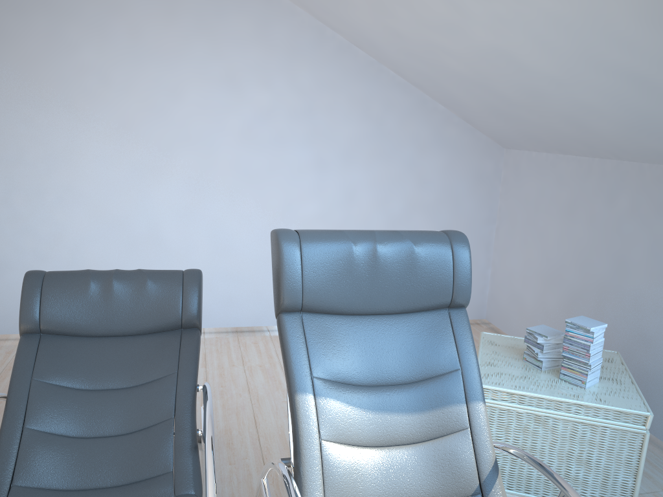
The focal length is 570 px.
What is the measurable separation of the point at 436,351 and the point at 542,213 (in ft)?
8.21

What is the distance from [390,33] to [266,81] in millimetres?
1030

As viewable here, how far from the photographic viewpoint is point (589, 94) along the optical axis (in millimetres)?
2762

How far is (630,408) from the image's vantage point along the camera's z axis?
2.45 metres

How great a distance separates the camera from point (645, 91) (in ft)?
7.93

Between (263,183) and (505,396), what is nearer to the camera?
(505,396)

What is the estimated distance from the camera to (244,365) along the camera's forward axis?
3880mm

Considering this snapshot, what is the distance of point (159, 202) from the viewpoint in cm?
415

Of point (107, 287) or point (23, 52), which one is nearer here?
point (107, 287)

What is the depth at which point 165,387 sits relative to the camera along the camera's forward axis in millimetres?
2241

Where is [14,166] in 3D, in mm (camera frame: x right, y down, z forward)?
(-2139, -553, 3875)

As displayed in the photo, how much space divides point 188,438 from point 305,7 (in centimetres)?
304

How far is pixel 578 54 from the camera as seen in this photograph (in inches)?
95.9

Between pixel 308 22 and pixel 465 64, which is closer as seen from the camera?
pixel 465 64

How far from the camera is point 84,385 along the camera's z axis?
2.23 m

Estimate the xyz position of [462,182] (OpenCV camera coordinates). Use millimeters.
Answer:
(1063, -533, 4656)

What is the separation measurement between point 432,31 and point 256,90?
1.50 metres

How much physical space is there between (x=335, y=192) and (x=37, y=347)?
2.59m

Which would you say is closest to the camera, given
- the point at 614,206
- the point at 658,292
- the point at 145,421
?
the point at 145,421

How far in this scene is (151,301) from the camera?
2.47 m

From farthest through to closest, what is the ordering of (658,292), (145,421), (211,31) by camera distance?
1. (211,31)
2. (658,292)
3. (145,421)

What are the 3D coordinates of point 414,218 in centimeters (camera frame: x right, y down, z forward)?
(67, -24, 463)

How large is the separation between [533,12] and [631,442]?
185 centimetres
